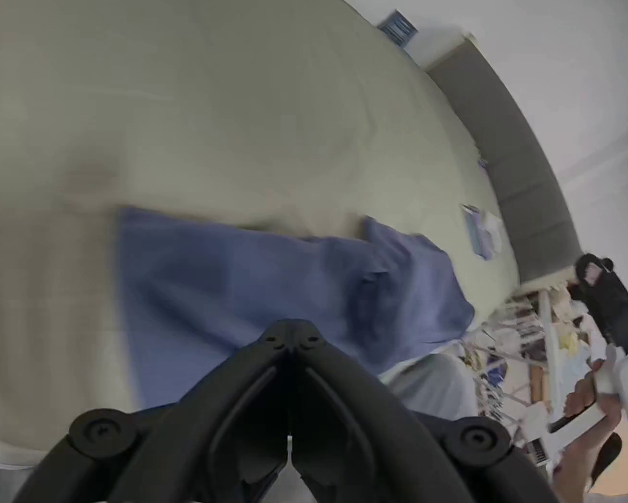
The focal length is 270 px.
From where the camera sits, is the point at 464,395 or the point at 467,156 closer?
the point at 464,395

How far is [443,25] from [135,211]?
4.991 ft

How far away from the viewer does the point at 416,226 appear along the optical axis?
0.440 metres

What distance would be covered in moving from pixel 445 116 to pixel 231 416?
1.138 metres

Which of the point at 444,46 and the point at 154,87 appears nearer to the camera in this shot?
the point at 154,87

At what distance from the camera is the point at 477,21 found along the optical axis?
881 millimetres

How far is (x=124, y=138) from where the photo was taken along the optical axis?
162 millimetres

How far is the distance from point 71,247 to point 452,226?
2.123 feet

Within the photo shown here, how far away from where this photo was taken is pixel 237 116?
0.243 meters

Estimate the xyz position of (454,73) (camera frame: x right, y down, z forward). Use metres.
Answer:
(0.706, -0.824, 1.012)

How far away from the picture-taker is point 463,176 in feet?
2.524

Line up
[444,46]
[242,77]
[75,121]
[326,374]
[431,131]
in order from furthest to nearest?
1. [444,46]
2. [431,131]
3. [242,77]
4. [75,121]
5. [326,374]

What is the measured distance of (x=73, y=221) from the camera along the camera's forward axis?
0.426 ft

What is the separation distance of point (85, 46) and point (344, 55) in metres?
0.501

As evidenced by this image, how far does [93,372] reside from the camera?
119 millimetres

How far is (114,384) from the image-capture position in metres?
0.126

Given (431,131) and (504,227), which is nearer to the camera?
(431,131)

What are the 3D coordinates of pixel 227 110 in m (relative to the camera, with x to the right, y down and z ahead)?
(-0.086, -0.138, 0.236)

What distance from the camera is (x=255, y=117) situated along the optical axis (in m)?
0.259

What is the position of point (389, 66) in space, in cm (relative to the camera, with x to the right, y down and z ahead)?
(24.2, -55.1, 67.9)

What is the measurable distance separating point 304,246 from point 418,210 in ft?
1.032

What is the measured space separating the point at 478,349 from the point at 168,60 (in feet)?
6.840

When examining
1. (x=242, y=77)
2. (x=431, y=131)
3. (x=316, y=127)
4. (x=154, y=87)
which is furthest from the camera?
(x=431, y=131)
